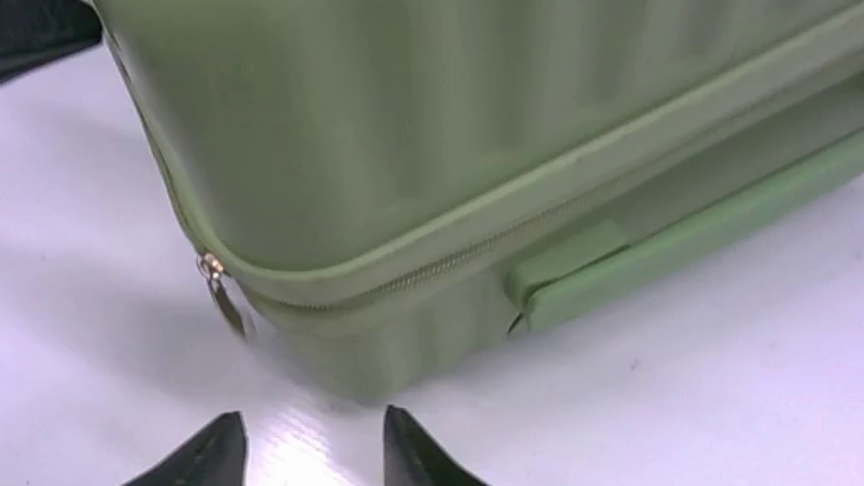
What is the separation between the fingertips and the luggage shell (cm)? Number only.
7.9
